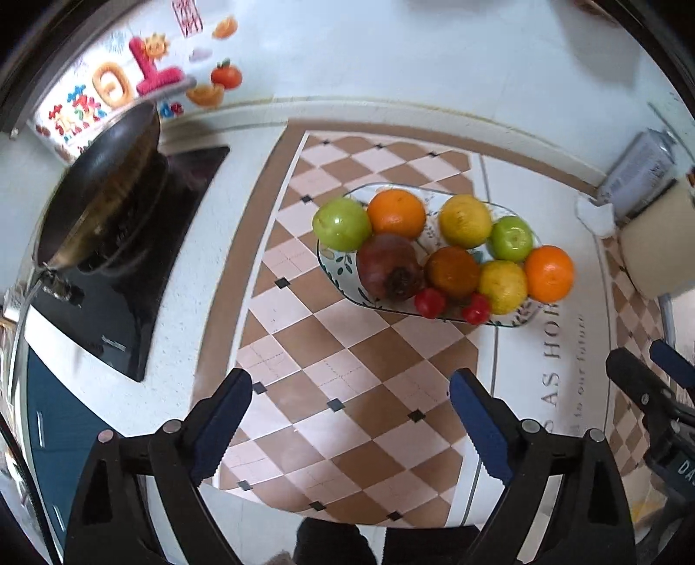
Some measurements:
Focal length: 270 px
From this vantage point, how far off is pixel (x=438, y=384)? 256 mm
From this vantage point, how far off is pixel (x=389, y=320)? 281 mm
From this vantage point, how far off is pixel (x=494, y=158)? 353 mm
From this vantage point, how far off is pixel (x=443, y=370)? 260 mm
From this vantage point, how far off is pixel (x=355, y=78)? 309 mm
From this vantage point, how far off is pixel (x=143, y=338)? 279 mm
